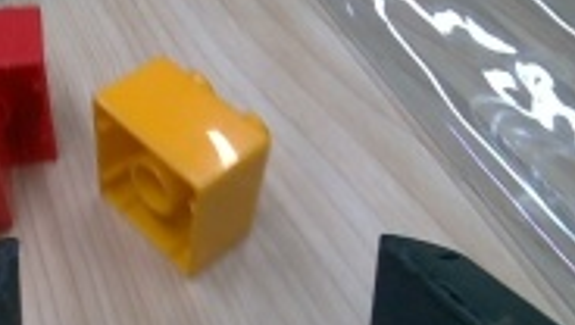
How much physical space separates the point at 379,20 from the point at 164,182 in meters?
0.103

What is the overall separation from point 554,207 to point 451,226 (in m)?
0.026

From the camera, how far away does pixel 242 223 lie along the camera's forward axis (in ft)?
0.473

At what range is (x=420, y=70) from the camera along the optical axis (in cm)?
19.8

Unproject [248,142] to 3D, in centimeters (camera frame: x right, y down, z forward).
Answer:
(-0.8, -0.4, 13.0)

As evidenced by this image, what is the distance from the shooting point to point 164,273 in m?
0.144

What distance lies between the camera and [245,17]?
0.202 metres

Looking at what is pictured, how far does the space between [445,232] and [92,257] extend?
0.262ft

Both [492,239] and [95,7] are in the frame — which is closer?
[492,239]

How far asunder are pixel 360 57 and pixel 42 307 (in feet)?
0.364

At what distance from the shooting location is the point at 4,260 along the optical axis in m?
0.085

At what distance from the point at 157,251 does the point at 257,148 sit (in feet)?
0.118

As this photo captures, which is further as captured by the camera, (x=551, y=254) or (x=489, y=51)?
(x=489, y=51)

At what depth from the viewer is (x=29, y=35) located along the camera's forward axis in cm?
14.0

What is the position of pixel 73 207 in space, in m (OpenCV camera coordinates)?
(-0.049, 0.010, 0.150)

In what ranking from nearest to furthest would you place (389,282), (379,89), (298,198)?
(389,282) → (298,198) → (379,89)

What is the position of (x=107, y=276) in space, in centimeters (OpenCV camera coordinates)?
(-3.8, 2.4, 14.1)

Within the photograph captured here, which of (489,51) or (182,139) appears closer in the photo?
(182,139)

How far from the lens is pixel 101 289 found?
13.8 centimetres

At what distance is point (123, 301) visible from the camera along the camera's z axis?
0.138m

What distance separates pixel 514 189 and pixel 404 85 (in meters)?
0.039

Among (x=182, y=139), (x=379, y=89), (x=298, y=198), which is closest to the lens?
(x=182, y=139)

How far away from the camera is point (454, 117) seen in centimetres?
18.8
